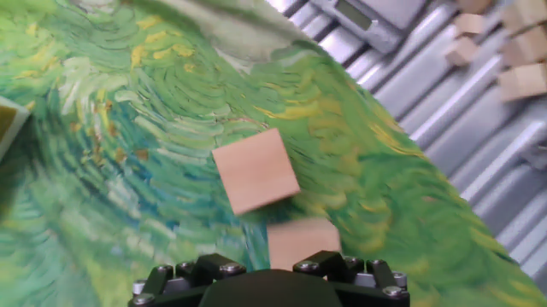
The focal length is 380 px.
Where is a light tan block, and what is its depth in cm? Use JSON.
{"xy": [462, 50], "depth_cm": 39.7}
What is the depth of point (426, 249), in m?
0.39
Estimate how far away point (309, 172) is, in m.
0.39
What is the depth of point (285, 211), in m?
0.39
